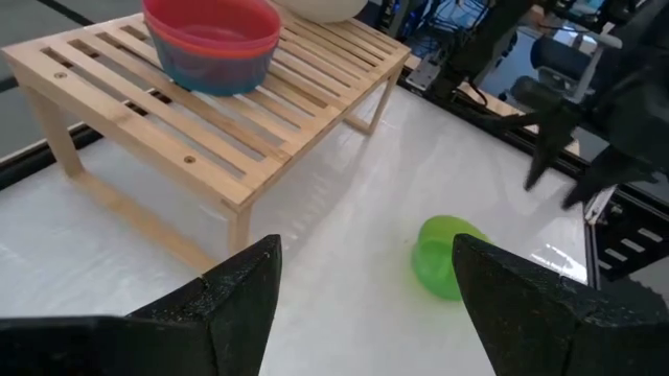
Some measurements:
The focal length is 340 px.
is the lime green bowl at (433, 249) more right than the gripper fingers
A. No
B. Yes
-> B. Yes
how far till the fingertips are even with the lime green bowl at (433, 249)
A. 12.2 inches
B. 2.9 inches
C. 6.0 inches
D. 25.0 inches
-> A. 12.2 inches
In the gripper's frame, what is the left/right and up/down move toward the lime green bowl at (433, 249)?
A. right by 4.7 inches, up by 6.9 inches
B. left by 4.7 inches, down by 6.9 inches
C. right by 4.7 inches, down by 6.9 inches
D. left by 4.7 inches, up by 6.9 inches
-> C. right by 4.7 inches, down by 6.9 inches
